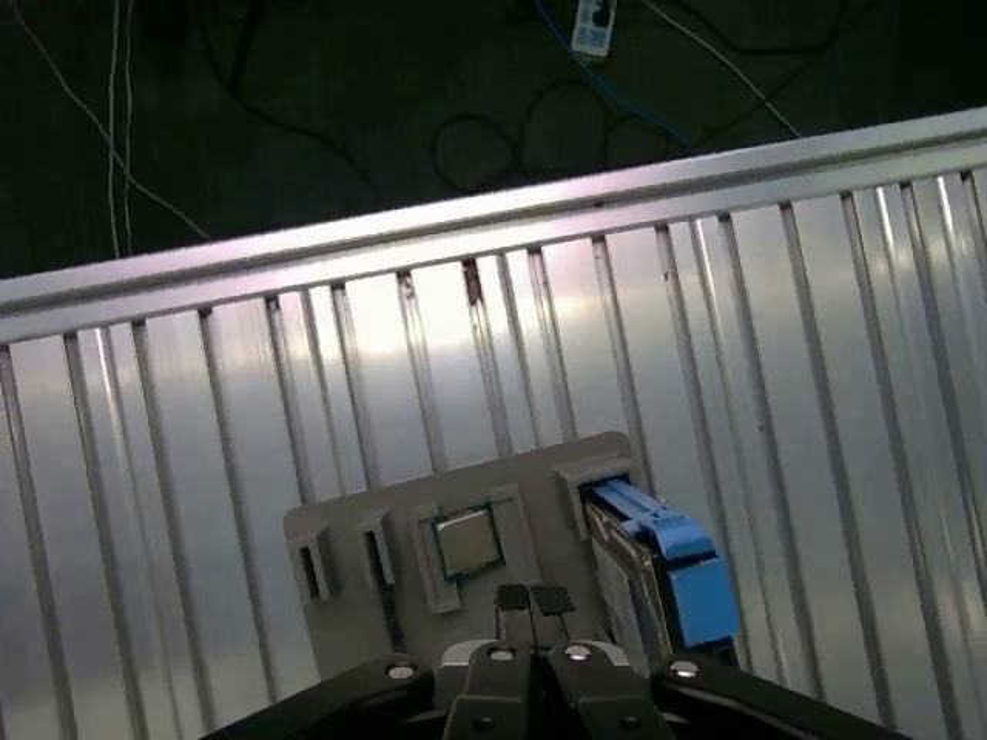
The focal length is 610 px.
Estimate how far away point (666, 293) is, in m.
0.37
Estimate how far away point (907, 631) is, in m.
0.37
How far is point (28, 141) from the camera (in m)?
1.18
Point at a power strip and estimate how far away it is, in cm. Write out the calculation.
Location: (594, 50)
Edges: (574, 25), (612, 32)
Span in pixels = sqrt((612 - 574)^2 + (32 - 25)^2) = 39 px
Physical span: about 7.8 cm
Depth = focal length * physical span / span in pixels = 610 * 7.8 / 39 = 122.0 cm
